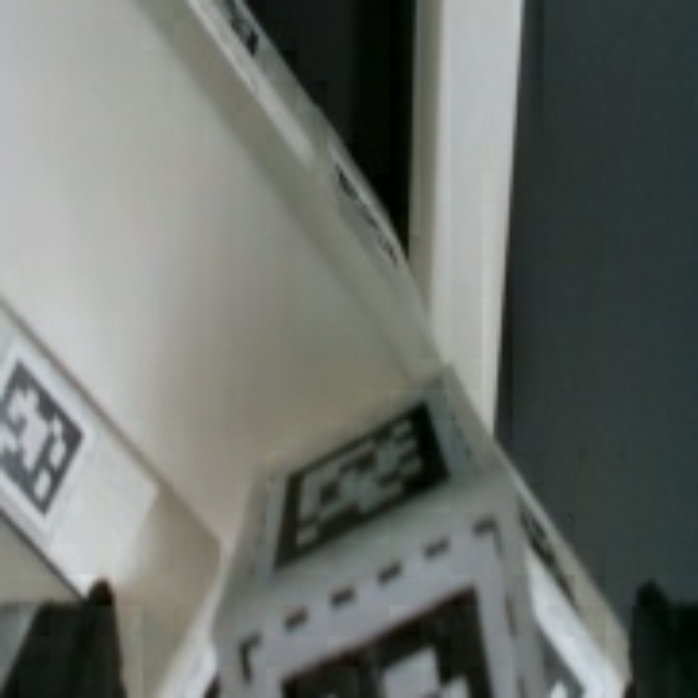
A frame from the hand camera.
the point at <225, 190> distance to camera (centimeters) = 8.3
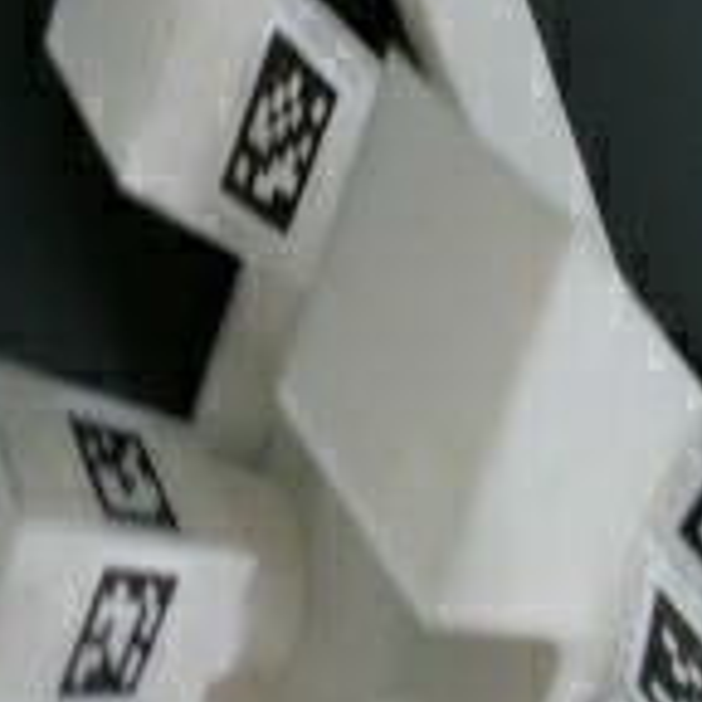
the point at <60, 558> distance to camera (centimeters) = 13.6
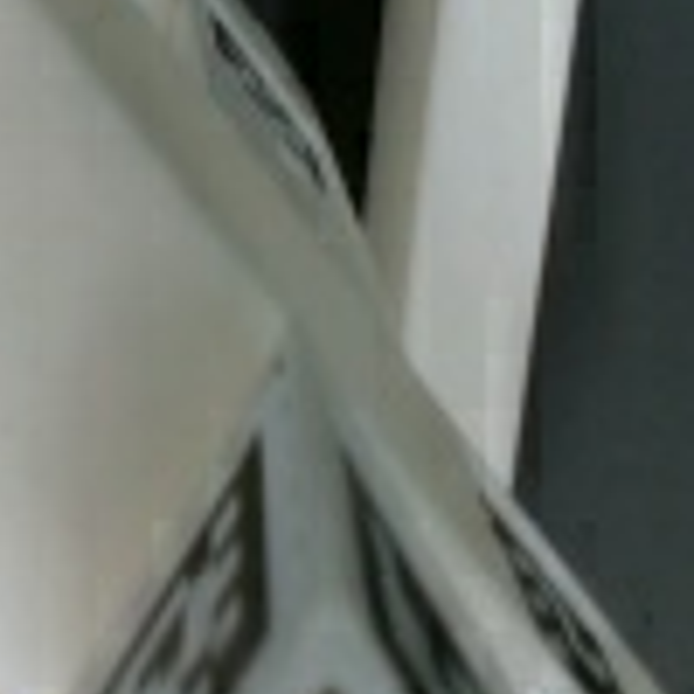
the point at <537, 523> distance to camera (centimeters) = 21.2
